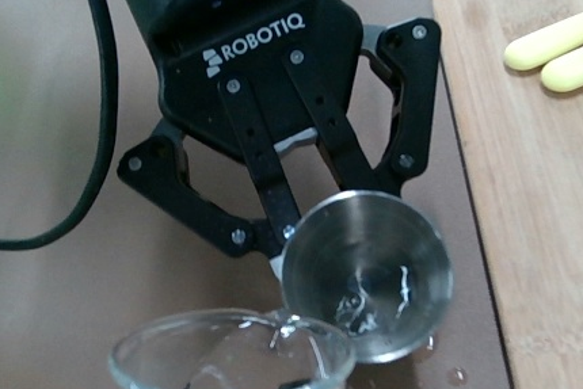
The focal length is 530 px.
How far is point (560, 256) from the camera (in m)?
0.23
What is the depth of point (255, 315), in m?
0.20
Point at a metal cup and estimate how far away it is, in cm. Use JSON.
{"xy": [368, 271], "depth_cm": 17.2}
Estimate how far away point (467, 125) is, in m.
0.28
